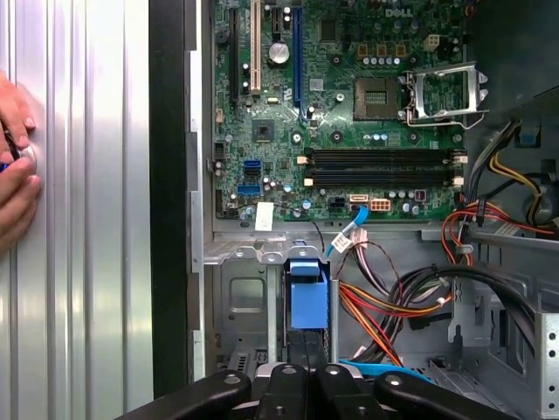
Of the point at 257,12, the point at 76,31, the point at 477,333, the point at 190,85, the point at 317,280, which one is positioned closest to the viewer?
the point at 190,85

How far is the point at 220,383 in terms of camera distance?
10.4 centimetres

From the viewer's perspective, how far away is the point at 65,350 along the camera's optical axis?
0.363 metres

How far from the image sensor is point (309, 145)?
33.8 cm

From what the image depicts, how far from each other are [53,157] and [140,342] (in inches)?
8.42

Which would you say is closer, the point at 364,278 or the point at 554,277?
the point at 554,277

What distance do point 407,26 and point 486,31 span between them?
0.070 m

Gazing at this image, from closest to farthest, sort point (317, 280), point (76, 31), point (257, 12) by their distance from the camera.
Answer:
point (317, 280)
point (257, 12)
point (76, 31)

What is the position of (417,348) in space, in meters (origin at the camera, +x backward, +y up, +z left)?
(-0.359, -0.138, -0.146)

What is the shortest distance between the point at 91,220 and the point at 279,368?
1.042 ft

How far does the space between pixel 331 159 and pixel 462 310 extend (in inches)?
7.00

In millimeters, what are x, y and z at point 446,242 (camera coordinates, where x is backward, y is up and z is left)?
(-339, -26, -166)

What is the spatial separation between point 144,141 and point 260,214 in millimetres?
166

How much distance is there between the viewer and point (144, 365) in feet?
1.196

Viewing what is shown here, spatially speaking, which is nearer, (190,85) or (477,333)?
(190,85)

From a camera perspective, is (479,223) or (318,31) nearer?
(479,223)

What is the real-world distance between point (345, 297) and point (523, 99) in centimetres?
21.2

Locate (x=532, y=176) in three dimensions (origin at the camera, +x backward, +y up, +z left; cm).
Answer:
(-34.5, 4.1, -25.7)

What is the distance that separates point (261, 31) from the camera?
1.098ft

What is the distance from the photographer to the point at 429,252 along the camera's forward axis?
1.153 ft

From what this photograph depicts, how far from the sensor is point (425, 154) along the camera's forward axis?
13.11 inches

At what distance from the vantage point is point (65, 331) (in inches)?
14.25

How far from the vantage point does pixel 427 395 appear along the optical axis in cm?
10.3
